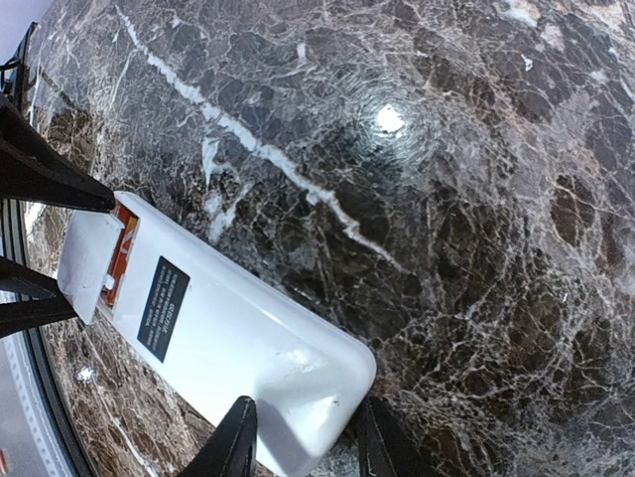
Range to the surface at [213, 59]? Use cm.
13.7
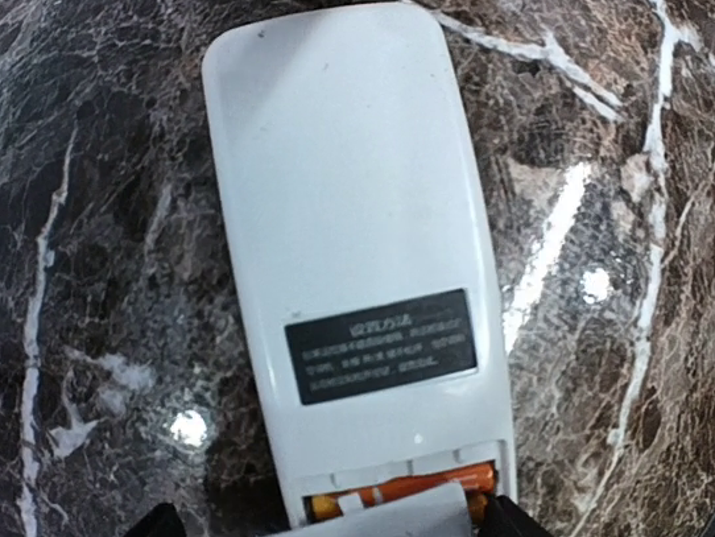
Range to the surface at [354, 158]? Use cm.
9.0
